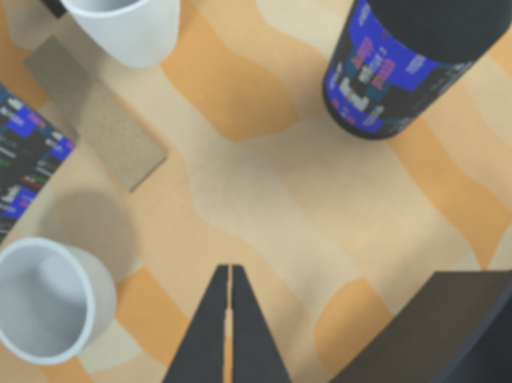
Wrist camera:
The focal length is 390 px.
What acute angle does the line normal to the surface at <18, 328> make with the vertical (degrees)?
86°
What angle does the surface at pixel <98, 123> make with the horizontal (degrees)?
0°
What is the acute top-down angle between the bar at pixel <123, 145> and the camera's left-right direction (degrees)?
45°
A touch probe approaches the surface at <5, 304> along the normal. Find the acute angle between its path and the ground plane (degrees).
4°
